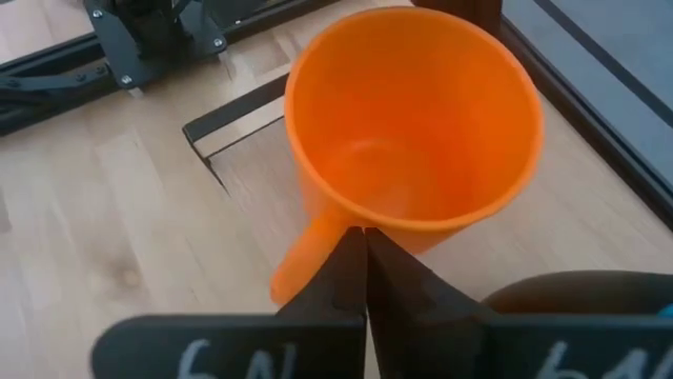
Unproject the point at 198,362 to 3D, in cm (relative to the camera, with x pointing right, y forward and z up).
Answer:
(-1.4, 3.5, -1.8)

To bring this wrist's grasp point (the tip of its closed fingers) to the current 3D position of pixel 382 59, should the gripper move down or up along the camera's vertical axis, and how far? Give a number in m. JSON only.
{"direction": "up", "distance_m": 0.076}

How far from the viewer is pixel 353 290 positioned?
0.066m

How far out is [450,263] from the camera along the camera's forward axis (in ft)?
1.092

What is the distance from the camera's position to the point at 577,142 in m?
0.386

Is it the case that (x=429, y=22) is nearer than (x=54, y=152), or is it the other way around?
(x=429, y=22)

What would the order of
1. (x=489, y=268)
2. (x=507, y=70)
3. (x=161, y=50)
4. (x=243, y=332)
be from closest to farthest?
(x=243, y=332) → (x=507, y=70) → (x=489, y=268) → (x=161, y=50)

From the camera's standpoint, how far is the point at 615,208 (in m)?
0.358

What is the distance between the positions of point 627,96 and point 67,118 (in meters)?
2.022

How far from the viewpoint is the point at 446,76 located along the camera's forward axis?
152mm

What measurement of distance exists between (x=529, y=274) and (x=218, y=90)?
1.269 ft

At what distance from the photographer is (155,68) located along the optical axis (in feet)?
1.240

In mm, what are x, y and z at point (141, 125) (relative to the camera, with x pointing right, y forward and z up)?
(-216, 378, 71)

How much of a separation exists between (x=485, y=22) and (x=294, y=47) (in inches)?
12.33

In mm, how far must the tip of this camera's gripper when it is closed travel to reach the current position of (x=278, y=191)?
101

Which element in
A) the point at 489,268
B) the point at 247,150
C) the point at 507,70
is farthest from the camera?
the point at 489,268

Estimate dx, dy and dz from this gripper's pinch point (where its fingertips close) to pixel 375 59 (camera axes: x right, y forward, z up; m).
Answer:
(0.007, 0.043, 0.076)

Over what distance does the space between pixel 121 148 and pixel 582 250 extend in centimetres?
49.1

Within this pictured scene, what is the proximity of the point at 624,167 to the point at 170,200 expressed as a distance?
482 mm

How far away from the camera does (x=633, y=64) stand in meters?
1.591

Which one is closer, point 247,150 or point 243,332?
point 243,332

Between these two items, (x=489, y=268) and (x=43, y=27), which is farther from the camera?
(x=43, y=27)

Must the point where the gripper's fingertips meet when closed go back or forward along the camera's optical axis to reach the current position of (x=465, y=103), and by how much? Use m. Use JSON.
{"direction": "forward", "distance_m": 0.044}

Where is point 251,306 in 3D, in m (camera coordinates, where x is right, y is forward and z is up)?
(-0.077, 0.313, -0.107)

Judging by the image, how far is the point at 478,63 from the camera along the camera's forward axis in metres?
0.138

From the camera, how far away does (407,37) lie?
0.469 feet

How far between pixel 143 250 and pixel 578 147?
47.5cm
